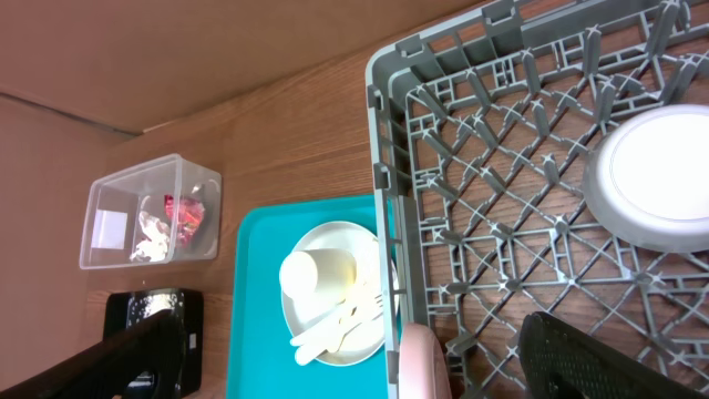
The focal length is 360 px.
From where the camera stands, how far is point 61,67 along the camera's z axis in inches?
24.79

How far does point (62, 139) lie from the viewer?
880mm

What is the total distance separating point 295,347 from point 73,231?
0.710 m

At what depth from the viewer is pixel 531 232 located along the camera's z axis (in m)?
0.378

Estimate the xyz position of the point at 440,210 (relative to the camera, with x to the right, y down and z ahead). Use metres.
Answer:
(0.109, 0.015, 0.438)

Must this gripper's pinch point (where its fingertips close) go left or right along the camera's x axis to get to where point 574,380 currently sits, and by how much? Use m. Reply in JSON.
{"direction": "right", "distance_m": 0.047}

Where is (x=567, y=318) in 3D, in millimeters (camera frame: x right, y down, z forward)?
(215, 120, 354)

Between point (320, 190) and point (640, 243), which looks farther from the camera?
point (320, 190)

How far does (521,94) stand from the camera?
0.411 metres

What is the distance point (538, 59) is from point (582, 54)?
0.140 feet

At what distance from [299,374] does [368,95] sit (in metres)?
0.389

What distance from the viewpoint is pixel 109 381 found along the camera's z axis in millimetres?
67

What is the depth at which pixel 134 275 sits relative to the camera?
0.783 metres

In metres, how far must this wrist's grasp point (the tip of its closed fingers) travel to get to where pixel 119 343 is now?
0.052

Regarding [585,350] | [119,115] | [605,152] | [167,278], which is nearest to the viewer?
[585,350]

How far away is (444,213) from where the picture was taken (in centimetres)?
43.6

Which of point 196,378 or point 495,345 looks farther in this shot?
point 196,378

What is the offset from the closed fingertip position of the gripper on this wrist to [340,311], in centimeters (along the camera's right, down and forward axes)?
(-1.3, 11.2, 37.0)

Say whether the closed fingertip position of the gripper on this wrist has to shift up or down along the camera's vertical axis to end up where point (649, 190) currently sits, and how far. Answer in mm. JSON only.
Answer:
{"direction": "up", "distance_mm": 41}

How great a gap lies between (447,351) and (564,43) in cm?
35.9

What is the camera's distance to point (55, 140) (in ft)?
2.842

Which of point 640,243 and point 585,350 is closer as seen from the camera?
point 585,350

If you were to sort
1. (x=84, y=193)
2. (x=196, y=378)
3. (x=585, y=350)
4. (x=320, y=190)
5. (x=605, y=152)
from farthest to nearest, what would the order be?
(x=84, y=193) → (x=196, y=378) → (x=320, y=190) → (x=605, y=152) → (x=585, y=350)

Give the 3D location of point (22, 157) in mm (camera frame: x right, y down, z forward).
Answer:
(-747, -91, 809)

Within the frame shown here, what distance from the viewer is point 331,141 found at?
0.557 metres

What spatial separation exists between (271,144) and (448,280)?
1.237ft

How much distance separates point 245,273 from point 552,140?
1.584 ft
